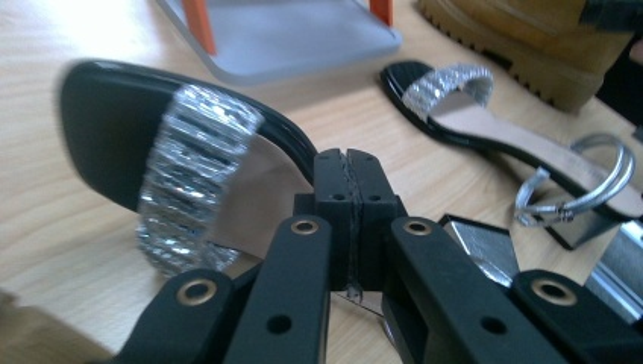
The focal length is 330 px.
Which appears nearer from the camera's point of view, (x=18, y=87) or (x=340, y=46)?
(x=18, y=87)

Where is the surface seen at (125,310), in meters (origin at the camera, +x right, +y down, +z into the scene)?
(-0.095, 0.062, 0.159)

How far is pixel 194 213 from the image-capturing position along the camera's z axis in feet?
0.406

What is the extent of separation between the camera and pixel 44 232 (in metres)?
0.168

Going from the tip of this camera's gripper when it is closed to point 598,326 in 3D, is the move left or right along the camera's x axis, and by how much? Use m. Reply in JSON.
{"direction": "right", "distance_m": 0.039}

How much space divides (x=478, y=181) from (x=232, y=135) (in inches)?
9.85

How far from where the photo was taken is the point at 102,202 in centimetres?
18.6

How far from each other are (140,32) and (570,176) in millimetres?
374

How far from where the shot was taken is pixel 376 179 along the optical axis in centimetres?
9.7

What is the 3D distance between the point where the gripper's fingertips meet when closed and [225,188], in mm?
43

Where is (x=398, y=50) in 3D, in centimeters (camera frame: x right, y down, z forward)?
(9.2, -15.7, 39.3)

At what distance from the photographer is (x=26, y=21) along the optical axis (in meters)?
0.250

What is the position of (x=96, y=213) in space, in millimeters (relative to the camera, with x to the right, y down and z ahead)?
(-125, 17, 182)

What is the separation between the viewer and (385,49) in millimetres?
375

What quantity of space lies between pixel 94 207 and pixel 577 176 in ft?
1.109

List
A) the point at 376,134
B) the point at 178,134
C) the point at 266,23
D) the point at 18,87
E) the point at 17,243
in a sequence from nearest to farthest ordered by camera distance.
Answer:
the point at 178,134 → the point at 17,243 → the point at 18,87 → the point at 376,134 → the point at 266,23

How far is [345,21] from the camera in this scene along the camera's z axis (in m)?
0.382

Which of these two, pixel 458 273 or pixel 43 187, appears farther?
pixel 43 187

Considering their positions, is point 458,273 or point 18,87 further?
point 18,87

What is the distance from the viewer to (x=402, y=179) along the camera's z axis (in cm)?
26.8

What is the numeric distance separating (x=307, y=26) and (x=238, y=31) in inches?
3.12

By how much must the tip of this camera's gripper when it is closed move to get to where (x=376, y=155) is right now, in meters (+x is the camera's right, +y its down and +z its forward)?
(0.042, -0.018, 0.168)

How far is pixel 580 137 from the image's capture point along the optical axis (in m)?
0.407

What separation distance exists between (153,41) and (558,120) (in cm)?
46.7

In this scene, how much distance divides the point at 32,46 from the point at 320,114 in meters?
0.219

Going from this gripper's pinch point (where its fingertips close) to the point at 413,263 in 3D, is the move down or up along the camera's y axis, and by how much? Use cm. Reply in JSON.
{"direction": "down", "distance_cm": 2.1}

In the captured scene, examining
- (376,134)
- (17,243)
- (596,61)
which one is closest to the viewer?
(17,243)
